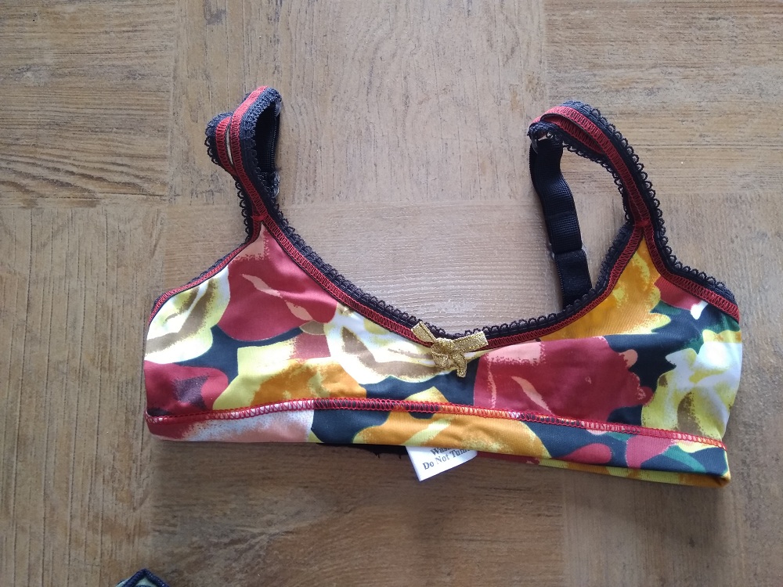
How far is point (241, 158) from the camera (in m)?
0.318
